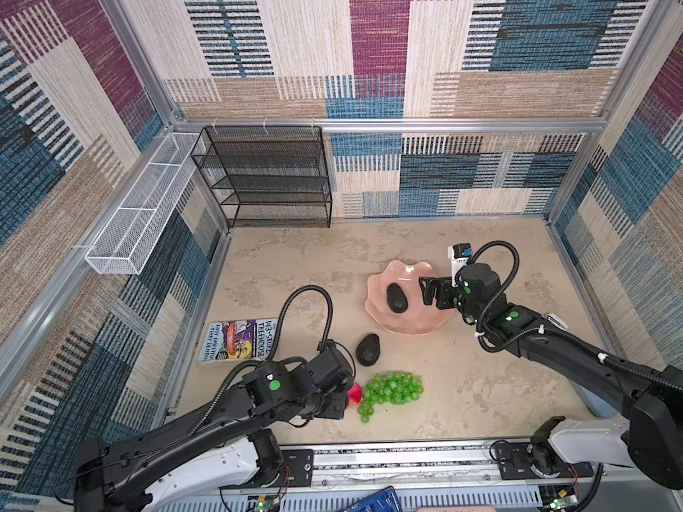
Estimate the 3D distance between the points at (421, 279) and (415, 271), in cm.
21.7
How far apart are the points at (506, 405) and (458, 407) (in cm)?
11.9
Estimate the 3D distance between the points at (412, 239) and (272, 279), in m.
0.483
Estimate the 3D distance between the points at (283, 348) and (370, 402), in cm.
28.9
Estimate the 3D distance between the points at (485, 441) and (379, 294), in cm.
45.0
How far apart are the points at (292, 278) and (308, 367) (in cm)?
55.2
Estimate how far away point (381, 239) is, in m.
1.181
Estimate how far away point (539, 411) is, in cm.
82.5
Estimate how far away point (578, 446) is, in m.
0.590
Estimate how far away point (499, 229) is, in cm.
120.3
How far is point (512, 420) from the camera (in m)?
0.810
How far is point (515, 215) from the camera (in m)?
1.275
